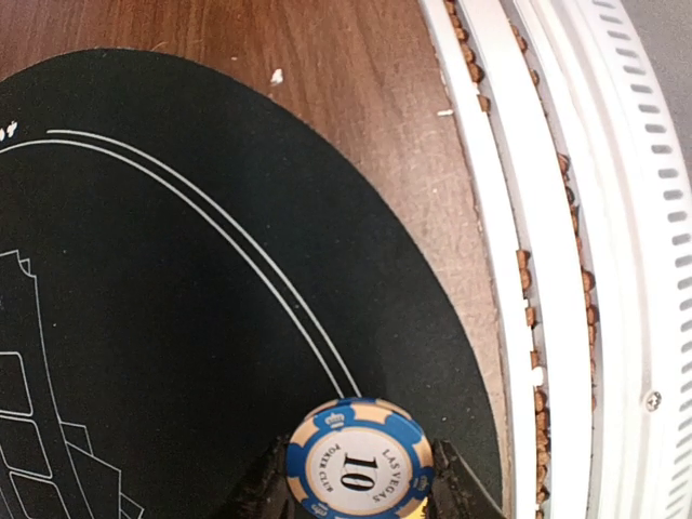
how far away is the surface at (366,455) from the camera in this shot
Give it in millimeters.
85 mm

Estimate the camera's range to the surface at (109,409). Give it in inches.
4.9 in

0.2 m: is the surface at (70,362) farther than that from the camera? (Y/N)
N

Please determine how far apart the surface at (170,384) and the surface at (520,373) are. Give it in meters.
0.137 m

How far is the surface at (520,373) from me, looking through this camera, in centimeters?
12.9 cm

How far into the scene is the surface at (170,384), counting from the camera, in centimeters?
12.5 cm

